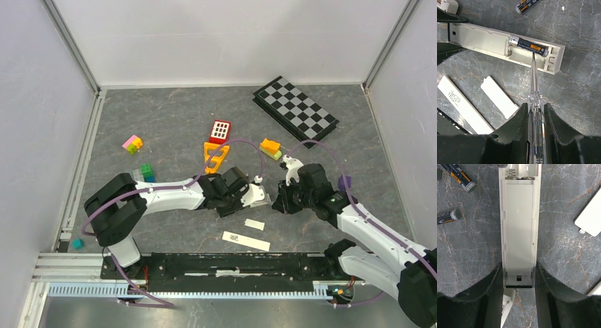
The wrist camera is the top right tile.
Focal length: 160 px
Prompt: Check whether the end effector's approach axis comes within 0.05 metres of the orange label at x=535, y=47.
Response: yes

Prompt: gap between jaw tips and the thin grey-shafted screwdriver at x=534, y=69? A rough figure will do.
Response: about 0.03 metres

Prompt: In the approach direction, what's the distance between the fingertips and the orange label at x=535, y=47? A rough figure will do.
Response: about 0.05 metres

